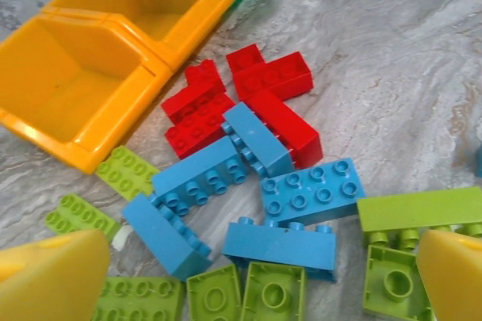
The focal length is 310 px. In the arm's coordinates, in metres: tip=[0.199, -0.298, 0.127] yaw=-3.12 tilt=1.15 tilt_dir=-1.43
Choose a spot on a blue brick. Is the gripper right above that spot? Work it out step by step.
Blue brick: at (293, 246)
Where the gripper would land: (309, 305)
Gap right in the image ≈ -0.003 m
Gap up in the image ≈ 0.027 m
Image right, in the arm's axes = (cos(yaw), sin(yaw)) = (cos(-3.12), sin(-3.12)) = (-1.000, -0.022)
Image up, in the arm's axes = (-sin(yaw), cos(yaw)) = (0.022, -1.000)
Move = gap right × image right + gap up × image up = -0.003 × (-1.000, -0.022) + 0.027 × (0.022, -1.000) = (0.004, -0.027) m
Goal = tip + move = (0.199, -0.298) + (0.004, -0.027) = (0.203, -0.325) m
Length of the move = √(0.004² + (-0.027)²) = 0.027 m
Lined up (within 0.02 m)? 0.027 ≥ 0.02, so no
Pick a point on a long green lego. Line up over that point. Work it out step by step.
Long green lego: at (399, 215)
Where the gripper would land: (309, 305)
Gap right in the image ≈ 0.055 m
Gap up in the image ≈ 0.038 m
Image right, in the arm's axes = (cos(yaw), sin(yaw)) = (cos(-3.12), sin(-3.12)) = (-1.000, -0.022)
Image up, in the arm's axes = (-sin(yaw), cos(yaw)) = (0.022, -1.000)
Move = gap right × image right + gap up × image up = 0.055 × (-1.000, -0.022) + 0.038 × (0.022, -1.000) = (-0.054, -0.039) m
Goal = tip + move = (0.199, -0.298) + (-0.054, -0.039) = (0.145, -0.337) m
Length of the move = √((-0.054)² + (-0.039)²) = 0.067 m
Lined up before the move (within 0.02 m)? 0.067 ≥ 0.02, so no
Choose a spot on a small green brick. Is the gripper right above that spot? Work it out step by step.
Small green brick: at (125, 172)
Where the gripper would land: (309, 305)
Gap right in the image ≈ -0.136 m
Gap up in the image ≈ 0.100 m
Image right, in the arm's axes = (cos(yaw), sin(yaw)) = (cos(-3.12), sin(-3.12)) = (-1.000, -0.022)
Image up, in the arm's axes = (-sin(yaw), cos(yaw)) = (0.022, -1.000)
Move = gap right × image right + gap up × image up = -0.136 × (-1.000, -0.022) + 0.100 × (0.022, -1.000) = (0.138, -0.097) m
Goal = tip + move = (0.199, -0.298) + (0.138, -0.097) = (0.337, -0.395) m
Length of the move = √(0.138² + (-0.097)²) = 0.169 m
Lined up (within 0.02 m)? 0.169 ≥ 0.02, so no
